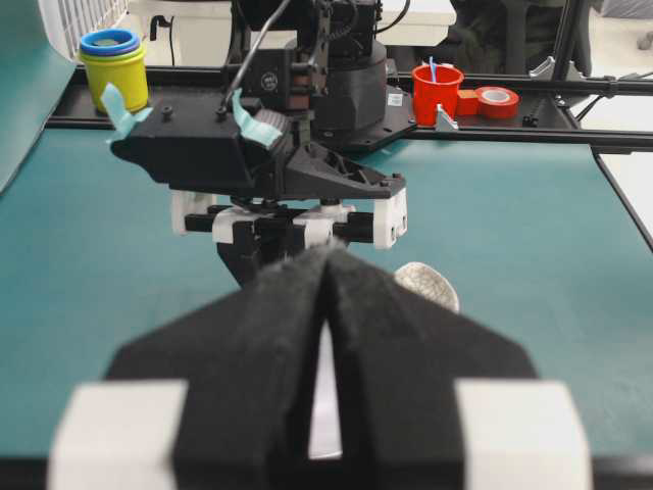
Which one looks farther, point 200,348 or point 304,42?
point 304,42

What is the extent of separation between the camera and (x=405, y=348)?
6.8 centimetres

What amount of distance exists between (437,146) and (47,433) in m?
0.537

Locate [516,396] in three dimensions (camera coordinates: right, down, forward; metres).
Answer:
(0.019, 0.015, 0.062)

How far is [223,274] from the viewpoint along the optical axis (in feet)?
1.903

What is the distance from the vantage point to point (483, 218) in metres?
0.660

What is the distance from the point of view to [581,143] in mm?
800

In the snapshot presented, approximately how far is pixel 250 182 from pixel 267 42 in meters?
0.090

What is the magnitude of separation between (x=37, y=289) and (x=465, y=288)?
0.373 m

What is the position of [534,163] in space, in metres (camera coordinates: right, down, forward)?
(0.255, -0.089, 0.753)

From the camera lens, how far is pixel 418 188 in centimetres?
70.7

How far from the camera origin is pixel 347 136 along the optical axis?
0.775 metres

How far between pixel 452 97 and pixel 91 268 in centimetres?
49.9

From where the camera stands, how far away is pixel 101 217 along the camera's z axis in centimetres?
64.6

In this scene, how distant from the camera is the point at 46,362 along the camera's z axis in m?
0.494

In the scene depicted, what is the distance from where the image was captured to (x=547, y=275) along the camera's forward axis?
0.588m

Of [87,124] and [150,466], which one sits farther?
[87,124]

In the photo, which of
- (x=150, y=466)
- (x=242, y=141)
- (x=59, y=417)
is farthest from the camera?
(x=59, y=417)

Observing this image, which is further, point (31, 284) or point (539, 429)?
point (31, 284)

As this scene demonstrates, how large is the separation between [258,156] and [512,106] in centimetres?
60.3

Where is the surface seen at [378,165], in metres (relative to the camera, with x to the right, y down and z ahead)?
(0.073, -0.086, 0.746)

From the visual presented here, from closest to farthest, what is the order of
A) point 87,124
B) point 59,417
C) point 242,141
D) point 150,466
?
point 150,466 → point 242,141 → point 59,417 → point 87,124

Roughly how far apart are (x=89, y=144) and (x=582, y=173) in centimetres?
57.3
